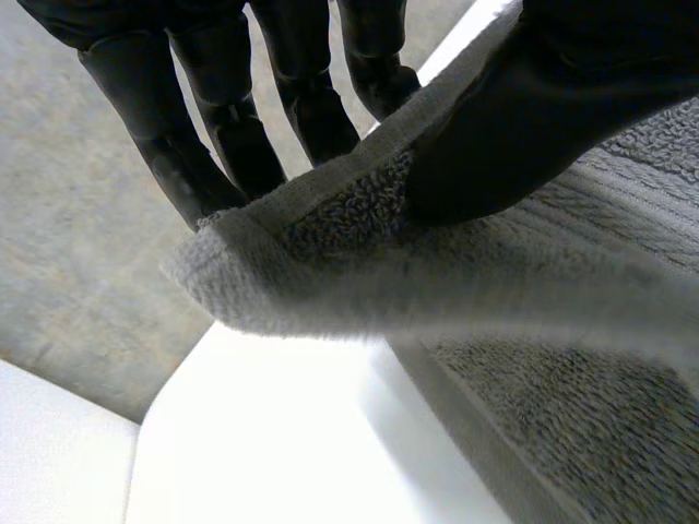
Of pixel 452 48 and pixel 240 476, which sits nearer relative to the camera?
pixel 240 476

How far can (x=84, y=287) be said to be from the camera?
0.496 meters

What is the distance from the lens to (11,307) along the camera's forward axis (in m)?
0.474

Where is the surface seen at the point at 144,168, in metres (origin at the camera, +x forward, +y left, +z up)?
(0.490, 0.237, 0.112)

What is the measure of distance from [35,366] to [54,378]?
2.4cm

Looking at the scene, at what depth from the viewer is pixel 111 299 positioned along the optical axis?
0.509m

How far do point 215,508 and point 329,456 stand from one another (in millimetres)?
114

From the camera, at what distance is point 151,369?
54.4cm

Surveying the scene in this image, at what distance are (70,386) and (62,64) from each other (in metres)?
0.366

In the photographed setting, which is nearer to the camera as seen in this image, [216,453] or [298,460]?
[298,460]

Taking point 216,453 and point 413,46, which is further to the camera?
point 413,46

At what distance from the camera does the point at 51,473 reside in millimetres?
385

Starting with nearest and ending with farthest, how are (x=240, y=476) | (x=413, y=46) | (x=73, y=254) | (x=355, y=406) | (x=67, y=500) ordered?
(x=355, y=406) < (x=240, y=476) < (x=67, y=500) < (x=73, y=254) < (x=413, y=46)

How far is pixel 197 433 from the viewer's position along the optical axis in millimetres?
386

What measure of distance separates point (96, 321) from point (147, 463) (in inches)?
7.23

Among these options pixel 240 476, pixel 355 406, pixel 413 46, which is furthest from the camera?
pixel 413 46

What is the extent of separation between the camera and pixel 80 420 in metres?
0.468

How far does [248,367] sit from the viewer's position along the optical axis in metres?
0.388

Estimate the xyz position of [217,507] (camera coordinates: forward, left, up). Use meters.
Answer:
(0.290, 0.091, -0.165)

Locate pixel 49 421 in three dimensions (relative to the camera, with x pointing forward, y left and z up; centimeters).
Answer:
(43.7, 31.0, -16.1)

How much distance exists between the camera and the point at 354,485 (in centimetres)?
21.2

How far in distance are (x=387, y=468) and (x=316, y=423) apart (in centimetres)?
7.2
